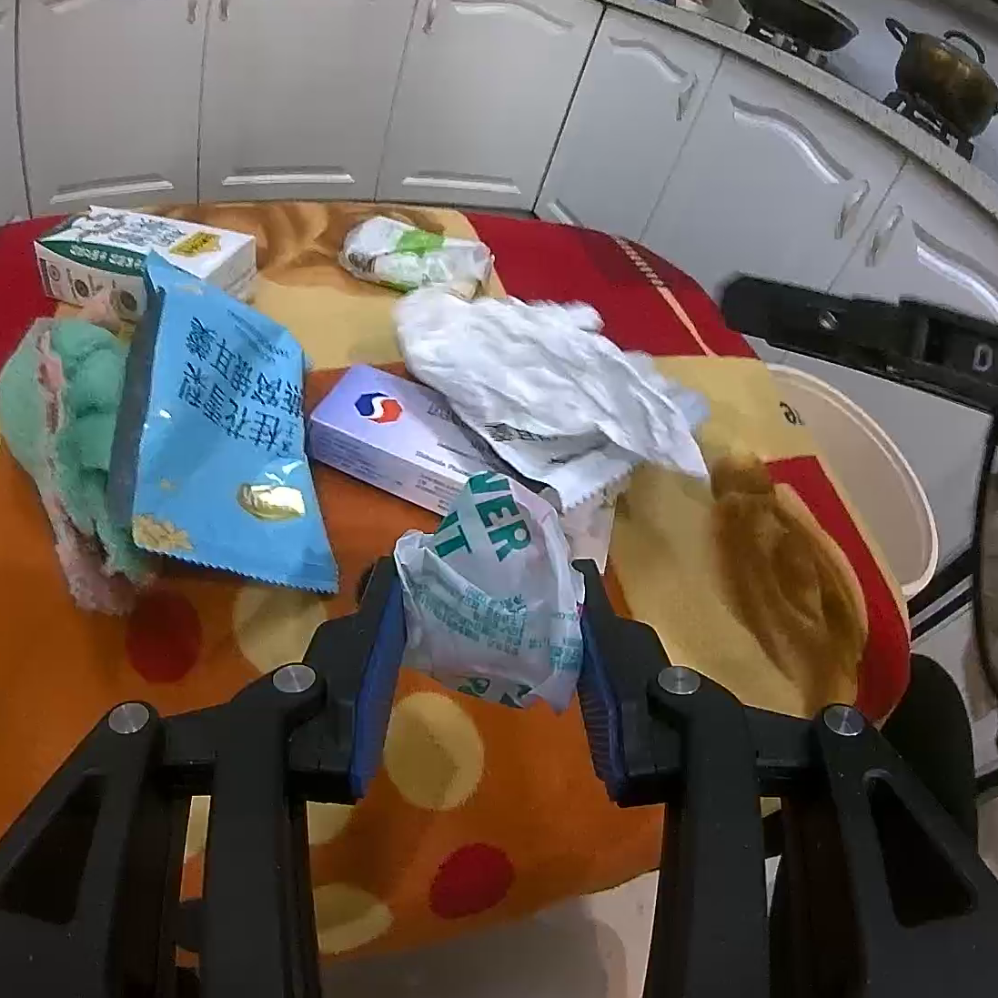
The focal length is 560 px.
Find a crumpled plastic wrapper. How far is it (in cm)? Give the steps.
Pixel: (488, 604)
Edges: (402, 590), (583, 593)
Apparent size = √((583 - 402)² + (593 - 590)²) = 181 px
Actual size ≈ 3.5 cm
Depth = focal length · actual size / apparent size = 560 · 3.5 / 181 = 10.8 cm
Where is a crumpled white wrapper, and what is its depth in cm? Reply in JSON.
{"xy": [548, 386], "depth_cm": 20.0}
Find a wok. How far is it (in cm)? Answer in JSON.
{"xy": [793, 13], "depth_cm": 82.1}
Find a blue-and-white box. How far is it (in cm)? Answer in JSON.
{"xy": [393, 440], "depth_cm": 20.1}
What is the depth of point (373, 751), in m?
0.075
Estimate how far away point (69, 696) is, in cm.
12.7
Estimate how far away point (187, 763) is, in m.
0.061
